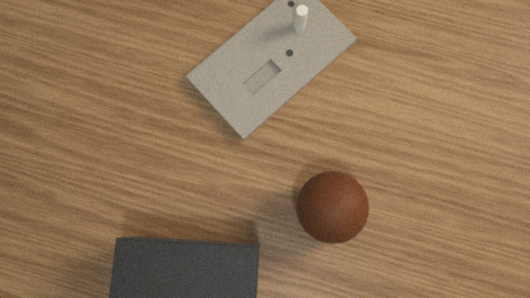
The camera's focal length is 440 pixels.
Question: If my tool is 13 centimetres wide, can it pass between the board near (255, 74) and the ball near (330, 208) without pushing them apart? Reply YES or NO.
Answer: NO

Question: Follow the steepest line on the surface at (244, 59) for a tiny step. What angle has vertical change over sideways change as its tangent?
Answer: 0°

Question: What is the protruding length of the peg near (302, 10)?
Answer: 3 centimetres

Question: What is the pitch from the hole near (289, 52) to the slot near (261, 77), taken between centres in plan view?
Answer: 3 centimetres

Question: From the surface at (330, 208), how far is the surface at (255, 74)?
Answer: 14 centimetres

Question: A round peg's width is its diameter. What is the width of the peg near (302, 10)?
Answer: 1 centimetre

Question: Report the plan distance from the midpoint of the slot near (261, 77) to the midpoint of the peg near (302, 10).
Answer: 6 centimetres

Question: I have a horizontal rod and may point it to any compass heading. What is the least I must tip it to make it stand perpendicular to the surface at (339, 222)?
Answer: 65°

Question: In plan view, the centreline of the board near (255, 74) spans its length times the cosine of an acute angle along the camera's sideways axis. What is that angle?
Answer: 42°

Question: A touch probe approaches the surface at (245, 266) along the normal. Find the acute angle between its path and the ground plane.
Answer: 90°

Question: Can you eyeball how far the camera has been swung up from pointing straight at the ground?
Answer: 10°

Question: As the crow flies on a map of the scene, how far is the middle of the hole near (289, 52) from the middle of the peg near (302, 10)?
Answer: 3 centimetres

